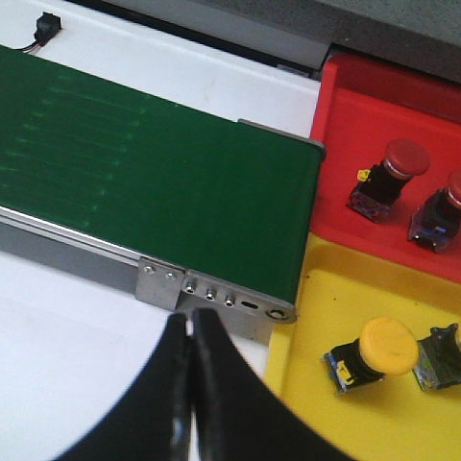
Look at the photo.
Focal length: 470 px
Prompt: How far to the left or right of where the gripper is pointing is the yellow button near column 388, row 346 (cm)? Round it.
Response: 12 cm right.

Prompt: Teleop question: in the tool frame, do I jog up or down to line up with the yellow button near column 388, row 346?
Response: Down.

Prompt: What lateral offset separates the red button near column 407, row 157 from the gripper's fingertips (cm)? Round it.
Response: 17 cm right.

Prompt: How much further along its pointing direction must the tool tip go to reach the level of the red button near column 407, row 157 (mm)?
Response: ~285 mm.

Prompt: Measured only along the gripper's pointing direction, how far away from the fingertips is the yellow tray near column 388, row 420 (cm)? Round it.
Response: ~18 cm.

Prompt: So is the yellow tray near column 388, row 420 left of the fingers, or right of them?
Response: Right.

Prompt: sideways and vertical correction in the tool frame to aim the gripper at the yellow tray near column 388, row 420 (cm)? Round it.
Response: 14 cm right, 19 cm down.

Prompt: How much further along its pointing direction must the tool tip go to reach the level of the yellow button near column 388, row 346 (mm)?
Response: ~155 mm.

